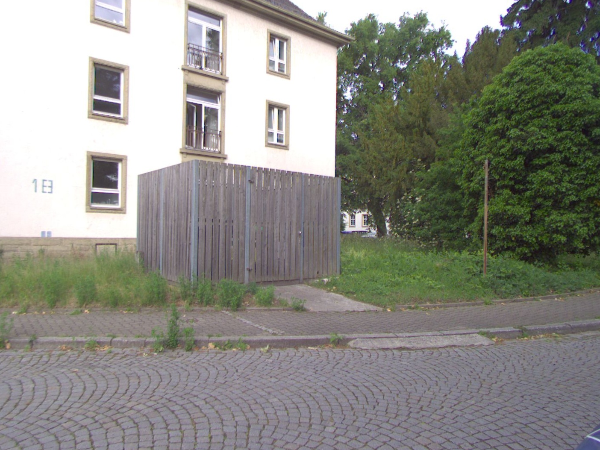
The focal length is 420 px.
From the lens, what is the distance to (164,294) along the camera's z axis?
7625mm

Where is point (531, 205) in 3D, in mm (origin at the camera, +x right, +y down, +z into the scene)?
(6709, -545, 13101)

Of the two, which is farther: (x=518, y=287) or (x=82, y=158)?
(x=82, y=158)

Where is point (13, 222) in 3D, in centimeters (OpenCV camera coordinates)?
(-993, -8, 1386)

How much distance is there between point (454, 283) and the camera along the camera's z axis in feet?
30.7

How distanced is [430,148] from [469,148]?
8.94m

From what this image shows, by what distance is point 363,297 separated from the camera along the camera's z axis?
859 centimetres

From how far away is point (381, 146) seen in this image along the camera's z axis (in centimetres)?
2505

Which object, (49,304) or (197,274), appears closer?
(49,304)

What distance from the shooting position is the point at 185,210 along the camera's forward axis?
27.8 feet

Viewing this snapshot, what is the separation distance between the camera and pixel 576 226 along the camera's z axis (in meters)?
12.6

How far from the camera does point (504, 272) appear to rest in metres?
10.0

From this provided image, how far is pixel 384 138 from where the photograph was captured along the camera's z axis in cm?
2429

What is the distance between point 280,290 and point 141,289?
2902 mm

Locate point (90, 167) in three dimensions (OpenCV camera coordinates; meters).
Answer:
(-8.08, -2.14, 15.70)

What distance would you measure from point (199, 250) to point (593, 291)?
962 cm

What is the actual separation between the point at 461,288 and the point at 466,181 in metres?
6.76

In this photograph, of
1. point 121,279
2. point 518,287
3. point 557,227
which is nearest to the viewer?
point 121,279

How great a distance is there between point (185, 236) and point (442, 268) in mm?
6489

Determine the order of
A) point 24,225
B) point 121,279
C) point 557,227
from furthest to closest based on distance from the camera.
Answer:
point 24,225 > point 557,227 > point 121,279

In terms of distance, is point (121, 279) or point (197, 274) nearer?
point (197, 274)

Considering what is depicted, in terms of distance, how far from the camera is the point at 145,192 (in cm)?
1018

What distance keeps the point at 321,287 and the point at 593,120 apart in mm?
8994
